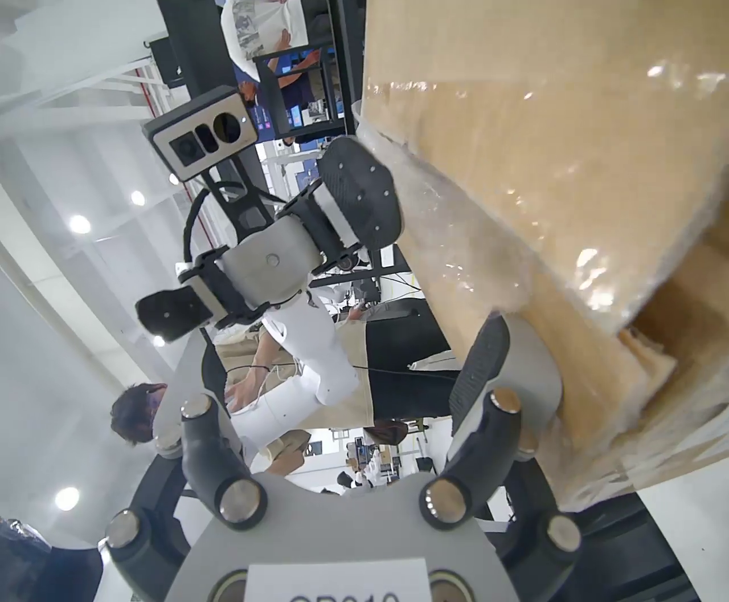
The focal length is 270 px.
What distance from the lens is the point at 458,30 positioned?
87 mm

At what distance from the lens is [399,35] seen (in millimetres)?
139

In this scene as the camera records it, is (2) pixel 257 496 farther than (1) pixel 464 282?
No

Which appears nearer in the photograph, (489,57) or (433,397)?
(489,57)

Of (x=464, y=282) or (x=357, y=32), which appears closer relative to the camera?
(x=464, y=282)

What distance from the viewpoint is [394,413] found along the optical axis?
83.3 cm

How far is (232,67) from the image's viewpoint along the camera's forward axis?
29.01 inches

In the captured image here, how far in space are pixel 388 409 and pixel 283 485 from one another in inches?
32.48

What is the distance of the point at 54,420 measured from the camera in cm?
272.2

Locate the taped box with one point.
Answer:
(569, 171)

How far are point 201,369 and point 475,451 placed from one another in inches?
3.37

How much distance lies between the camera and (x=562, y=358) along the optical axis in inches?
2.96

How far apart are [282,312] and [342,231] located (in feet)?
0.655

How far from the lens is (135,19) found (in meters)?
2.390

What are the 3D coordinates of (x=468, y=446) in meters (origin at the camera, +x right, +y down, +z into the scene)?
(0.027, 0.037, 0.066)

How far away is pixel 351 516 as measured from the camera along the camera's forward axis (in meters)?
0.056

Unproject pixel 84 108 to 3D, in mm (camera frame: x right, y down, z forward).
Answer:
(-3647, -2513, 3374)

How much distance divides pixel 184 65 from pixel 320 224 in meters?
0.622
